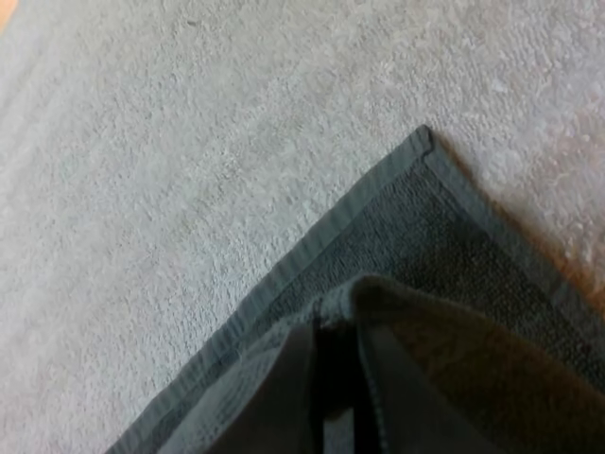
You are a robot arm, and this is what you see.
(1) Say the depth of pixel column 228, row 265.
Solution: Looks like 0.278 m.
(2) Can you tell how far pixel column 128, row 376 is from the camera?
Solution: It's roughly 0.317 m from the lens.
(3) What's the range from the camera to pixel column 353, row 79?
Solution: The camera is 0.247 m from pixel column 353, row 79.
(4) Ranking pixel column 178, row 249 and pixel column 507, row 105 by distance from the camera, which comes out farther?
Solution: Pixel column 178, row 249 sits farther back.
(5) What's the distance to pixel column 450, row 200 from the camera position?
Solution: 0.211 m, roughly.
